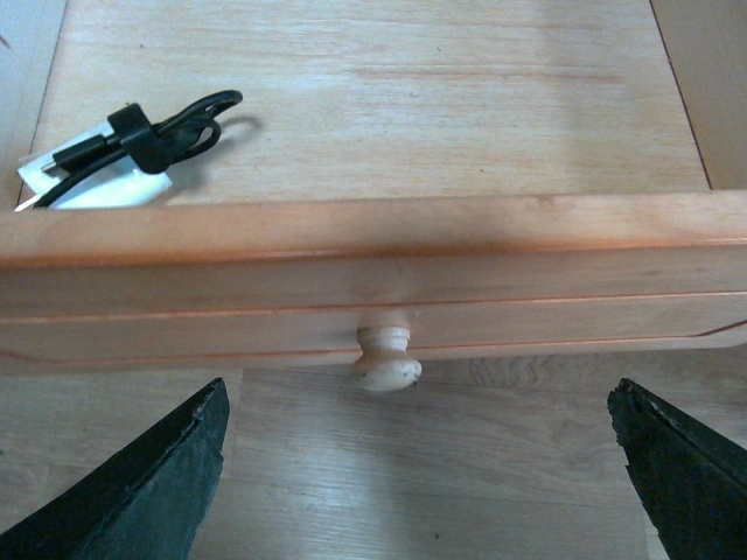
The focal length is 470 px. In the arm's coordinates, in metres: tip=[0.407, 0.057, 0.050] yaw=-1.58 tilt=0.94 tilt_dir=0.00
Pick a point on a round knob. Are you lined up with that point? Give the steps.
Round knob: pixel (388, 356)
Going straight down, the gripper lands at: (382, 466)
Offset right in the picture ≈ -0.004 m
Offset up in the picture ≈ 0.021 m
Picture right, in the arm's axes = (cos(yaw), sin(yaw)) = (cos(-1.58), sin(-1.58)) = (-0.009, -1.000)
Picture up, in the arm's axes = (-sin(yaw), cos(yaw)) = (1.000, -0.009)
Move = offset right × picture right + offset up × picture up = -0.004 × (-0.009, -1.000) + 0.021 × (1.000, -0.009) = (0.021, 0.004) m
Goal = tip + move = (0.407, 0.057) + (0.021, 0.004) = (0.428, 0.061) m
Distance to move = √(0.021² + 0.004²) = 0.021 m
Lined up (within 0.02 m)? 0.021 ≥ 0.02, so no
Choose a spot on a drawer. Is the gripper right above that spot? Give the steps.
Drawer: pixel (374, 293)
Going straight down, the gripper lands at: (382, 466)
Offset right in the picture ≈ -0.008 m
Offset up in the picture ≈ 0.029 m
Picture right, in the arm's axes = (cos(yaw), sin(yaw)) = (cos(-1.58), sin(-1.58)) = (-0.009, -1.000)
Picture up, in the arm's axes = (-sin(yaw), cos(yaw)) = (1.000, -0.009)
Move = offset right × picture right + offset up × picture up = -0.008 × (-0.009, -1.000) + 0.029 × (1.000, -0.009) = (0.029, 0.008) m
Goal = tip + move = (0.407, 0.057) + (0.029, 0.008) = (0.436, 0.065) m
Distance to move = √(0.029² + 0.008²) = 0.030 m
Lined up (within 0.02 m)? 0.030 ≥ 0.02, so no
